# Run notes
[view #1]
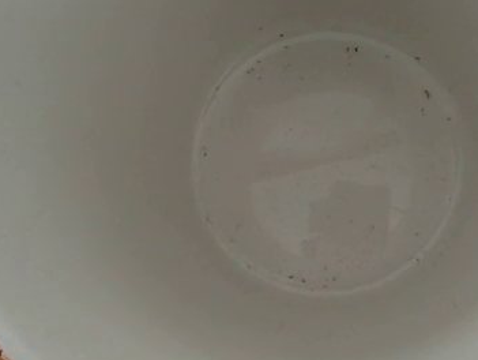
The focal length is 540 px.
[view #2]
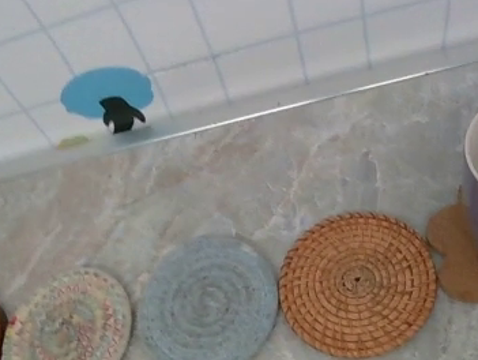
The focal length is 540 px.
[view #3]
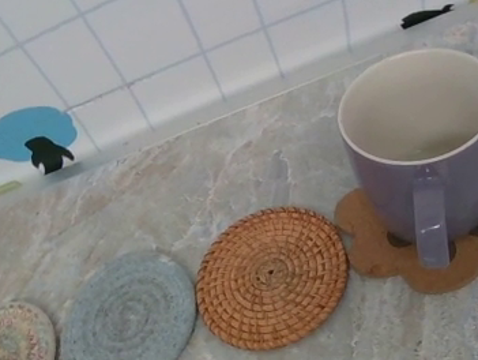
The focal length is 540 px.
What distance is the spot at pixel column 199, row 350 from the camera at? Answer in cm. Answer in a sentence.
The depth of the spot at pixel column 199, row 350 is 34.5 cm.
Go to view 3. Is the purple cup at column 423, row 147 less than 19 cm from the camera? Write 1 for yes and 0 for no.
0
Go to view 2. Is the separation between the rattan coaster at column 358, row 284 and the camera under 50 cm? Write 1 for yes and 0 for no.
1
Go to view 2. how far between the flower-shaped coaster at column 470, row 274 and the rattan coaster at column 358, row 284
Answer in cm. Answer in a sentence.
As the crow flies, the flower-shaped coaster at column 470, row 274 to the rattan coaster at column 358, row 284 is 7.2 cm.
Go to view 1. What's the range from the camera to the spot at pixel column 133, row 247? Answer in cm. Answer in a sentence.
The distance from the camera to the spot at pixel column 133, row 247 is 9.2 cm.
